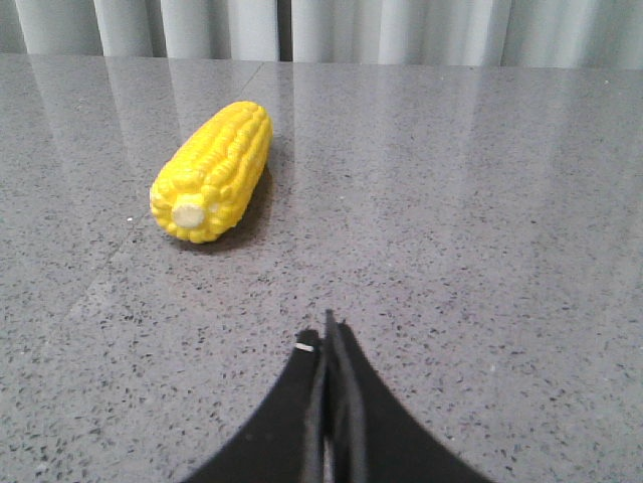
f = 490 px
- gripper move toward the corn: Left: 58 mm; up: 10 mm; forward: 150 mm
